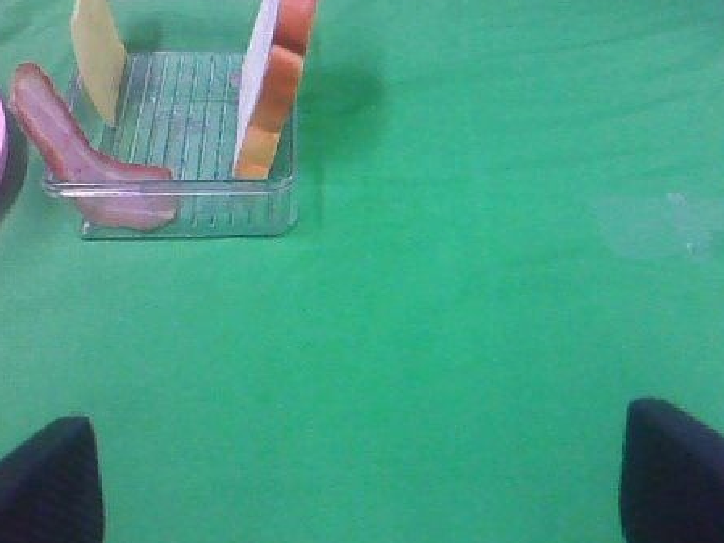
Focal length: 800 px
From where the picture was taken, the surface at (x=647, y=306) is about 17.2 in away.
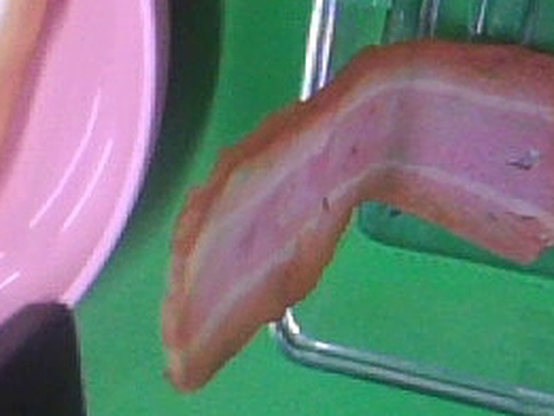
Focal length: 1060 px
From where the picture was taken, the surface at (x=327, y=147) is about 8.0 in away.
